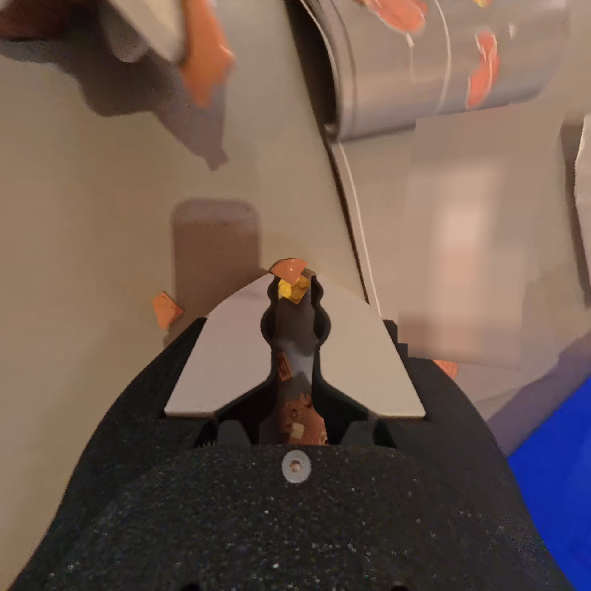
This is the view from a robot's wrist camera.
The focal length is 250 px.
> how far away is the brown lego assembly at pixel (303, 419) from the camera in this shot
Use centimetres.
Approx. 13.8 centimetres.
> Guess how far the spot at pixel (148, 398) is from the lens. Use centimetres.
Approx. 6.6 centimetres.
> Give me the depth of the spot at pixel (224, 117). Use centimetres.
Approx. 14.4 centimetres.
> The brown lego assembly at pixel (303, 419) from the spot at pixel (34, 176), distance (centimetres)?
Approx. 19.5 centimetres.
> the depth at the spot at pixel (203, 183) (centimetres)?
Approx. 14.4 centimetres.
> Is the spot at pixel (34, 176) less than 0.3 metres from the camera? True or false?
True.
